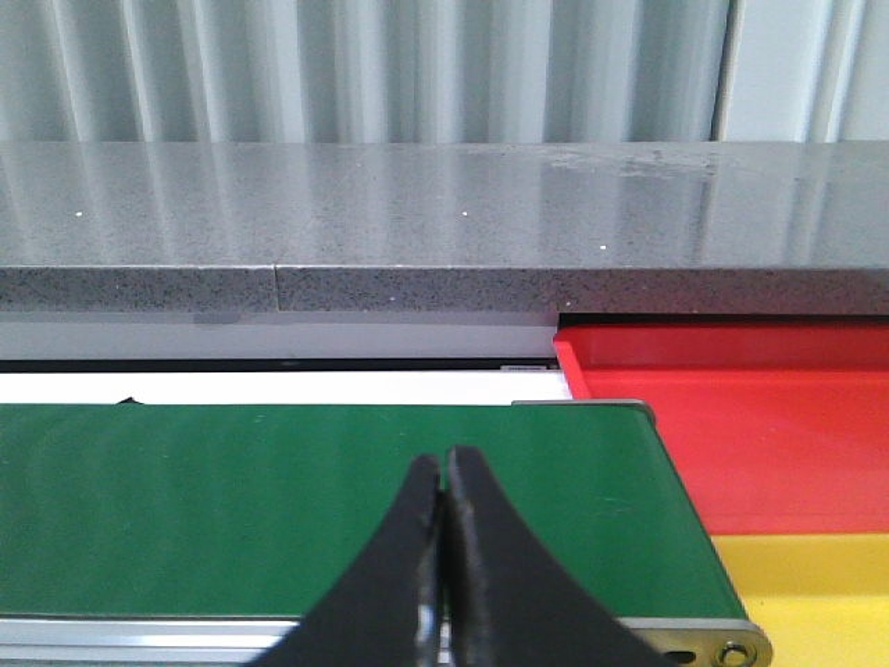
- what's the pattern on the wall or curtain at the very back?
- vertical ridges or folds
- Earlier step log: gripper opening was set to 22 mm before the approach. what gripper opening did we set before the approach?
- The gripper opening was set to 22 mm.
- If the gripper moves 16 centimeters in the direction it points, is it still short of the red tray at (750, 416), or not?
- yes
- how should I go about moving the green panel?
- Keep it level and grip it by its edge, without scraping the green surface.
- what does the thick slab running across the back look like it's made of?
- polished stone, like granite
